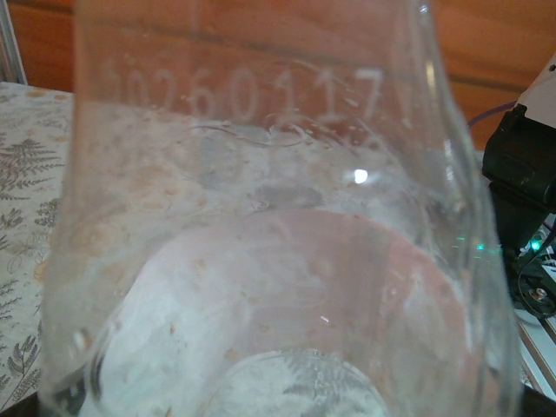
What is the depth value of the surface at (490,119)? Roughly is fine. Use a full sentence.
The camera sees the surface at (490,119) at a depth of 62 cm.

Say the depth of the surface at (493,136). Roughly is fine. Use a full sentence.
The z-distance from the camera to the surface at (493,136) is 34 cm.

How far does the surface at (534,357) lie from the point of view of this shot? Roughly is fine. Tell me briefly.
The camera depth at the surface at (534,357) is 27 cm.

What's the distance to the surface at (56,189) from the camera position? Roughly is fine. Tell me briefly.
The surface at (56,189) sits 36 cm from the camera.

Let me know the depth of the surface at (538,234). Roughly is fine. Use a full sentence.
Relative to the camera, the surface at (538,234) sits at a depth of 37 cm.

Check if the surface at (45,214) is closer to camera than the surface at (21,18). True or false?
True.

